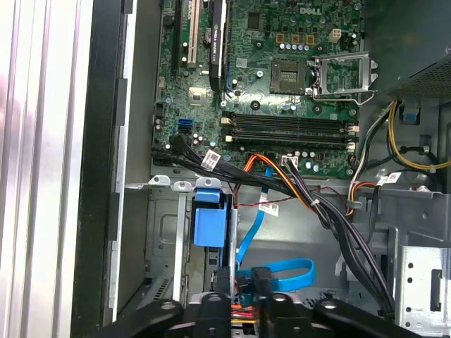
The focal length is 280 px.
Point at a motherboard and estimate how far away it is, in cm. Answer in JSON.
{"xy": [261, 75], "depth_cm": 33.5}
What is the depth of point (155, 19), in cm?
31.0
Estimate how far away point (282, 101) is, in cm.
33.8
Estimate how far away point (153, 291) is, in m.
0.293
